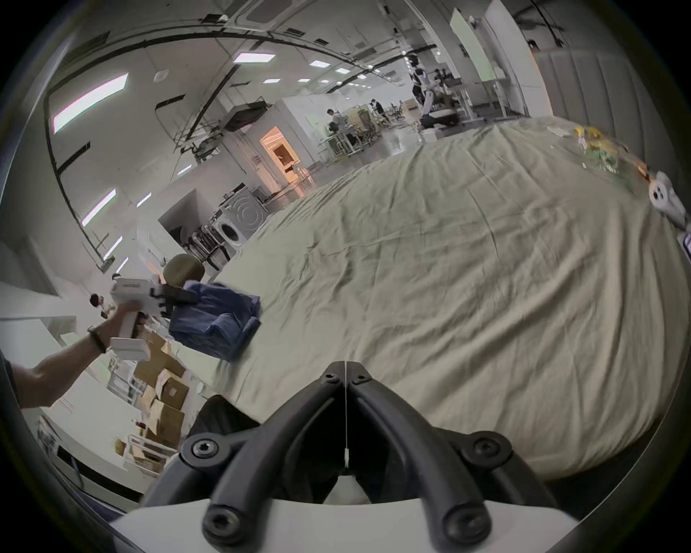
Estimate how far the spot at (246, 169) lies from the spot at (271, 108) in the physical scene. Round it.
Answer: roughly 2.5 m
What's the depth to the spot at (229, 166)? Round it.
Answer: Approximately 6.3 m.
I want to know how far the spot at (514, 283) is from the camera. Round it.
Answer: Depth: 0.2 m.
